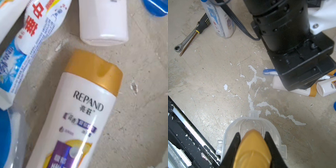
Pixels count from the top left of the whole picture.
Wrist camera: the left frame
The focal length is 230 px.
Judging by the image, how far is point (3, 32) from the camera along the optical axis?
5.76 inches

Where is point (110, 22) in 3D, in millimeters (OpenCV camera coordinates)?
(18, -40, 163)

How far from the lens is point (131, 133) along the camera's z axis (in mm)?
193

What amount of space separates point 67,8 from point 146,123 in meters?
0.109

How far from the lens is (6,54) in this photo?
147mm

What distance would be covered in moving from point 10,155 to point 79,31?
9.8cm

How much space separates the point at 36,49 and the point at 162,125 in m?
0.123

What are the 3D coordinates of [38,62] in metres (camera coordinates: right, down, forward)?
(-0.033, -0.014, 0.172)

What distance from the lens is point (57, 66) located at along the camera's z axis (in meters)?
0.176

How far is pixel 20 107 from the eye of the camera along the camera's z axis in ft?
0.543

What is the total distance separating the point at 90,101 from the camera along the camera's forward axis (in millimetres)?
157

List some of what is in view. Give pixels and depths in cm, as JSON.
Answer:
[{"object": "loose bottle", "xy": [64, 149], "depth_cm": 14.8}]

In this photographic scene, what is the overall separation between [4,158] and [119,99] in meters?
0.096

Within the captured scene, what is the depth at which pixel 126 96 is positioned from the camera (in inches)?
7.63

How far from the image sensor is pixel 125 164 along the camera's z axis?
19.0cm
